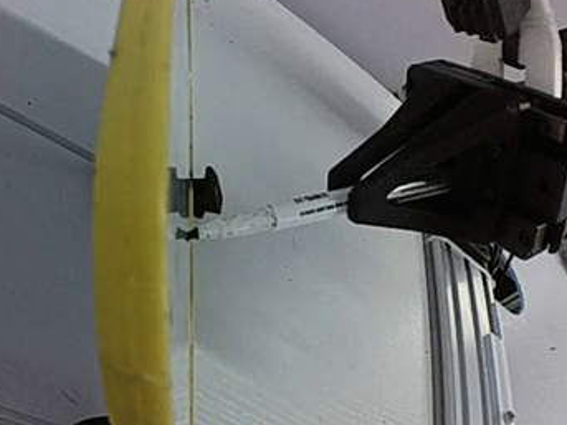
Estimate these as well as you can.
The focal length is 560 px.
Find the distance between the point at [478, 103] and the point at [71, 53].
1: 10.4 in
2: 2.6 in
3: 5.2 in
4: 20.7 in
1
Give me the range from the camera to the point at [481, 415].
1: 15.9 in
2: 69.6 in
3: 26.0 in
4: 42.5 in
1
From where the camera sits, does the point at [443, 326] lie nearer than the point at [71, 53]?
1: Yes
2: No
2
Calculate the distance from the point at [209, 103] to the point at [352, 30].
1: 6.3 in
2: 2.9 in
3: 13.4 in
3
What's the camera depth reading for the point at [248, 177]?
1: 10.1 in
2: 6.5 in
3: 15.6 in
3
